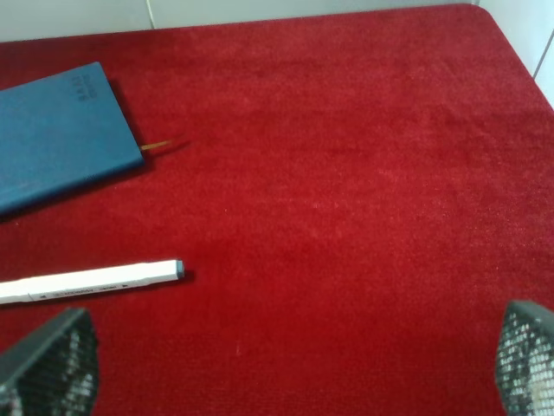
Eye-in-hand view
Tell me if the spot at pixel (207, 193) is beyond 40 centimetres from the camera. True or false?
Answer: true
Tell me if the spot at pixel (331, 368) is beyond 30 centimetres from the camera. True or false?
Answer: true
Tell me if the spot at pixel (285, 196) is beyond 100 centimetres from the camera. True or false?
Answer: false
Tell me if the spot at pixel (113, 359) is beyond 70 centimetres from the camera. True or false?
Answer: false
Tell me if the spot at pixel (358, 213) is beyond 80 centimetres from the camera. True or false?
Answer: false
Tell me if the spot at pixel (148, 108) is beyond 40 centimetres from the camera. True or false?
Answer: true
